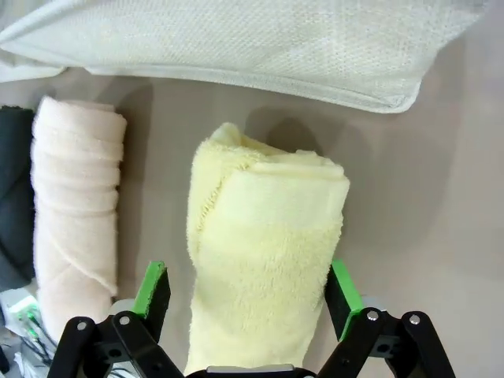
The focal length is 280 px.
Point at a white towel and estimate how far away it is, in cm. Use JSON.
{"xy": [77, 135], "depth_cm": 16.5}
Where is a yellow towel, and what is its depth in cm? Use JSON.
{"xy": [264, 220], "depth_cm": 11.2}
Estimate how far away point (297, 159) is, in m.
0.11
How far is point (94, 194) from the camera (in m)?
0.18
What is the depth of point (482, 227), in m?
0.14
